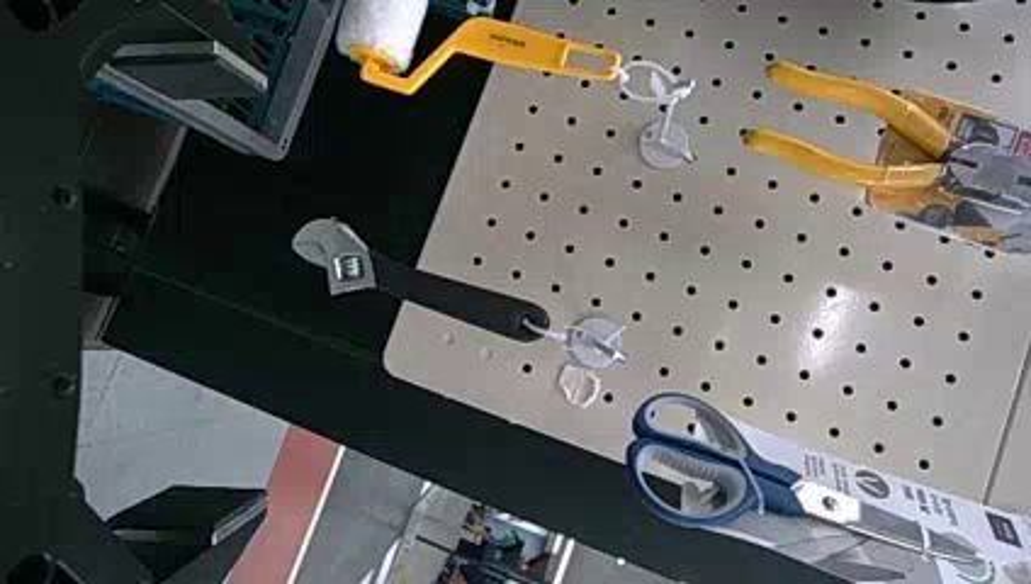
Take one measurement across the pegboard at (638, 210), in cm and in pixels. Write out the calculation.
Physical size ≈ 35.0 cm
Edge pixels: (449, 190), (971, 247)
Apparent size = √((971 − 449)² + (247 − 190)²) = 525 px
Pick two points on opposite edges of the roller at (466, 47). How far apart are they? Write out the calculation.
Physical size ≈ 14.4 cm
Edge pixels: (339, 47), (599, 47)
Apparent size = 599 − 339 = 260 px
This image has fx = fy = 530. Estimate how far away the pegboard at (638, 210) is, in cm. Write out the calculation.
Depth = focal length × physical size / apparent size = 530 × 35.0 / 525 = 35.3 cm
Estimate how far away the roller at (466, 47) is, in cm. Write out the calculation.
Depth = focal length × physical size / apparent size = 530 × 14.4 / 260 = 29.4 cm
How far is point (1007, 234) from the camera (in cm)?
26.5
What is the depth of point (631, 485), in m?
0.387
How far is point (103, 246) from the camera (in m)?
0.417
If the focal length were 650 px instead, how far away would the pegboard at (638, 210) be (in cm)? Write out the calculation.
Depth = focal length × physical size / apparent size = 650 × 35.0 / 525 = 43.3 cm
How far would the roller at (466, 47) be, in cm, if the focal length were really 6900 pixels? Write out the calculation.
Depth = focal length × physical size / apparent size = 6900 × 14.4 / 260 = 382.2 cm
